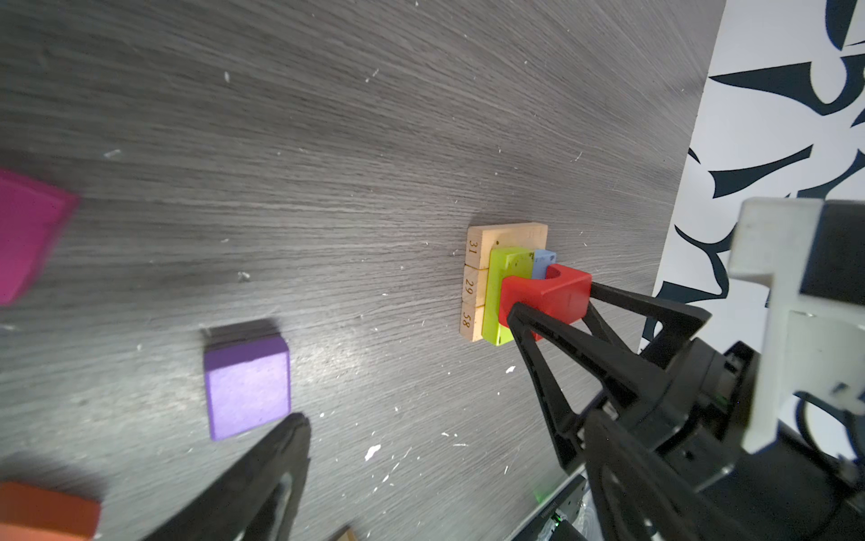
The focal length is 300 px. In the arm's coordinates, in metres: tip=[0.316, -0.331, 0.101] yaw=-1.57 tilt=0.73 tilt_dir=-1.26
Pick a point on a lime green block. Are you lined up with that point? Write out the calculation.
Lime green block: at (512, 262)
Where the gripper would land if it went straight down: (334, 330)
Gap right in the picture ≈ 0.105 m
Gap up in the picture ≈ 0.022 m
Picture right, in the arm's axes = (cos(yaw), sin(yaw)) = (cos(-1.57), sin(-1.57)) = (0.001, -1.000)
Picture up, in the arm's axes = (-sin(yaw), cos(yaw)) = (1.000, 0.001)
Move = gap right · picture right + gap up · picture up = 0.105 · (0.001, -1.000) + 0.022 · (1.000, 0.001) = (0.022, -0.105) m
New position = tip + move = (0.316, -0.331) + (0.022, -0.105) = (0.338, -0.436) m
Distance to move = √(0.022² + (-0.105)²) = 0.107 m
Lined up (within 0.02 m)? 0.107 ≥ 0.02, so no
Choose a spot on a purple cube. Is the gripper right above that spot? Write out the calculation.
Purple cube: at (248, 382)
Where the gripper would land if it went straight down: (334, 330)
Gap right in the picture ≈ -0.041 m
Gap up in the picture ≈ -0.002 m
Picture right, in the arm's axes = (cos(yaw), sin(yaw)) = (cos(-1.57), sin(-1.57)) = (0.001, -1.000)
Picture up, in the arm's axes = (-sin(yaw), cos(yaw)) = (1.000, 0.001)
Move = gap right · picture right + gap up · picture up = -0.041 · (0.001, -1.000) + (-0.002) · (1.000, 0.001) = (-0.002, 0.041) m
New position = tip + move = (0.316, -0.331) + (-0.002, 0.041) = (0.314, -0.290) m
Distance to move = √((-0.002)² + 0.041²) = 0.041 m
Lined up (within 0.02 m)? 0.041 ≥ 0.02, so no
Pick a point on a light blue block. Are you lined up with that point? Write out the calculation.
Light blue block: at (545, 258)
Where the gripper would land if it went straight down: (334, 330)
Gap right in the picture ≈ 0.140 m
Gap up in the picture ≈ 0.018 m
Picture right, in the arm's axes = (cos(yaw), sin(yaw)) = (cos(-1.57), sin(-1.57)) = (0.001, -1.000)
Picture up, in the arm's axes = (-sin(yaw), cos(yaw)) = (1.000, 0.001)
Move = gap right · picture right + gap up · picture up = 0.140 · (0.001, -1.000) + 0.018 · (1.000, 0.001) = (0.018, -0.140) m
New position = tip + move = (0.316, -0.331) + (0.018, -0.140) = (0.334, -0.471) m
Distance to move = √(0.018² + (-0.140)²) = 0.141 m
Lined up (within 0.02 m)? 0.141 ≥ 0.02, so no
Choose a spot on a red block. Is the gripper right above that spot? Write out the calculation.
Red block: at (557, 295)
Where the gripper would land if it went straight down: (334, 330)
Gap right in the picture ≈ 0.109 m
Gap up in the picture ≈ 0.008 m
Picture right, in the arm's axes = (cos(yaw), sin(yaw)) = (cos(-1.57), sin(-1.57)) = (0.001, -1.000)
Picture up, in the arm's axes = (-sin(yaw), cos(yaw)) = (1.000, 0.001)
Move = gap right · picture right + gap up · picture up = 0.109 · (0.001, -1.000) + 0.008 · (1.000, 0.001) = (0.008, -0.109) m
New position = tip + move = (0.316, -0.331) + (0.008, -0.109) = (0.324, -0.440) m
Distance to move = √(0.008² + (-0.109)²) = 0.109 m
Lined up (within 0.02 m)? 0.109 ≥ 0.02, so no
